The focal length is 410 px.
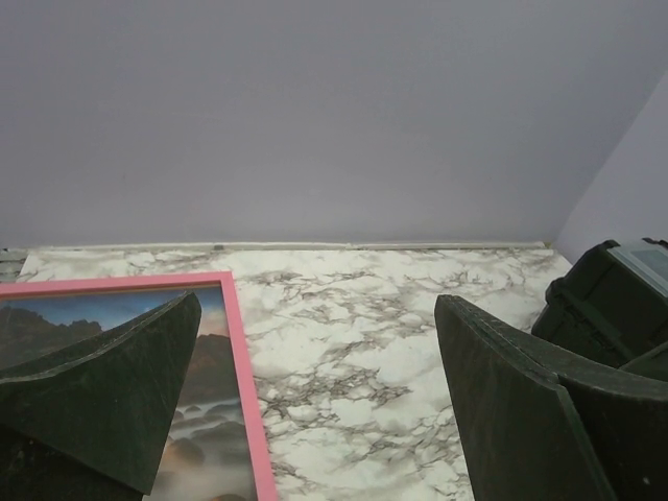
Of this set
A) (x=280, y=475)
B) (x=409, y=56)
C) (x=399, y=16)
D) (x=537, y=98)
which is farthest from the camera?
(x=537, y=98)

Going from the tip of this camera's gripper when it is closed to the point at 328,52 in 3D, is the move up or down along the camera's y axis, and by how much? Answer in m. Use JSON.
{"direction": "up", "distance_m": 0.319}

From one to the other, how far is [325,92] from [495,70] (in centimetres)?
29.9

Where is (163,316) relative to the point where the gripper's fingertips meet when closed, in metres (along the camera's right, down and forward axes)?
(-0.045, -0.001, -0.029)

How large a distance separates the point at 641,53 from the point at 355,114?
21.85 inches

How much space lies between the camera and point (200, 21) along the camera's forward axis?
53.3 centimetres

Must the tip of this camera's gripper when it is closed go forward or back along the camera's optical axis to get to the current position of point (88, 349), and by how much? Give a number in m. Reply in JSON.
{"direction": "back", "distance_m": 0.055}

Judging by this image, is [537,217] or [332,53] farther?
[537,217]

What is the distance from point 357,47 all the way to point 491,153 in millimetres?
359

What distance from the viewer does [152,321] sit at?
4.48 inches

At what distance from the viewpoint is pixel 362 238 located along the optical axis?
863mm

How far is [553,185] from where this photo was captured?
0.915 metres

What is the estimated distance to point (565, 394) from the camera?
0.069 metres

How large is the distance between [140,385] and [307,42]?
1.929 feet

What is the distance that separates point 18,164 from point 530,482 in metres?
0.733

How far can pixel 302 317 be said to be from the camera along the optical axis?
660 millimetres

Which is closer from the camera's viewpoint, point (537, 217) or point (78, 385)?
point (78, 385)

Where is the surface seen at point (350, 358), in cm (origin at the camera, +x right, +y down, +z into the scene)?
(2.0, 15.5, 61.7)

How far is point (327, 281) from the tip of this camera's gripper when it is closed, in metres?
0.594

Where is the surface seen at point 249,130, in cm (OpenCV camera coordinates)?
(-13.8, -19.8, 64.8)

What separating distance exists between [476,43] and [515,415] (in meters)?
0.702

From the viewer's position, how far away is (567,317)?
64.5 cm

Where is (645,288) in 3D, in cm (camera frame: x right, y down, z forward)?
(42.9, 4.6, 56.2)

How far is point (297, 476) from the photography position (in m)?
0.468

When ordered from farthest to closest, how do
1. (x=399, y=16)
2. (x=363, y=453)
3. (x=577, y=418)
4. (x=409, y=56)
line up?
1. (x=409, y=56)
2. (x=399, y=16)
3. (x=363, y=453)
4. (x=577, y=418)

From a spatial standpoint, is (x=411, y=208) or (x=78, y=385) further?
(x=411, y=208)

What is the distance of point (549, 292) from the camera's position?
68.3 centimetres
